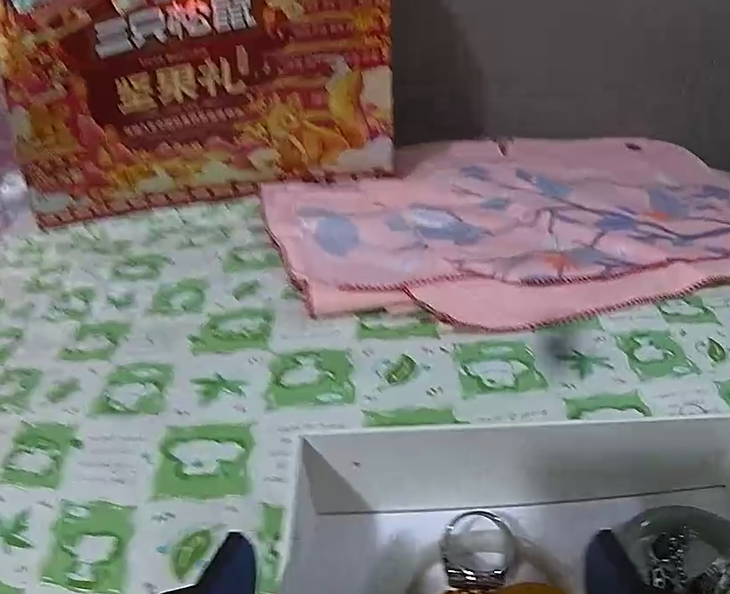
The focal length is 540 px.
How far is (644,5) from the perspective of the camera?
0.598m

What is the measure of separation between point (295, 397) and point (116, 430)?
92 mm

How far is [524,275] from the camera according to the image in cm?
31.6

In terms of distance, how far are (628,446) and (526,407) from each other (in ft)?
0.223

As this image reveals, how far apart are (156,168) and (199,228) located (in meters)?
0.113

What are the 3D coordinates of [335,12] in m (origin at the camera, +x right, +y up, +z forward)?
(-0.032, 0.252, 0.429)

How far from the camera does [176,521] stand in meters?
0.192

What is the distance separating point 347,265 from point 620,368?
0.588 ft

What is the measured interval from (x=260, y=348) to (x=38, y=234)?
0.361 m

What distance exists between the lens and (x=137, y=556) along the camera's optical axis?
0.584ft

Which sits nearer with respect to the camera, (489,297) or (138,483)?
(138,483)

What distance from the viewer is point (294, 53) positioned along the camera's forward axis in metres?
0.448

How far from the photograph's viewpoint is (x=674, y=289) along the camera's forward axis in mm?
327

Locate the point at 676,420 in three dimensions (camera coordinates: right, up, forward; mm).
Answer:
(114, -42, 170)

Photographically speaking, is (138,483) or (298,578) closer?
(298,578)

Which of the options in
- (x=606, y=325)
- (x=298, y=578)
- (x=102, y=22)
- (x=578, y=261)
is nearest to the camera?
(x=298, y=578)

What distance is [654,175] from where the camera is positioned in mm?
557

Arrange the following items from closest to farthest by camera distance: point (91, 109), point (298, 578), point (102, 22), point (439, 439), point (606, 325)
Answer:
point (298, 578) → point (439, 439) → point (606, 325) → point (102, 22) → point (91, 109)

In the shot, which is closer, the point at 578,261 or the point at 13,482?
the point at 13,482

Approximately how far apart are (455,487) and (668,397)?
0.136m

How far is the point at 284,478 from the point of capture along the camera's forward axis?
211mm

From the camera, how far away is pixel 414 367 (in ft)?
0.882

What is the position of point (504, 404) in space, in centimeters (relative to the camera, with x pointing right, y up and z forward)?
(6.5, -5.0, 24.4)
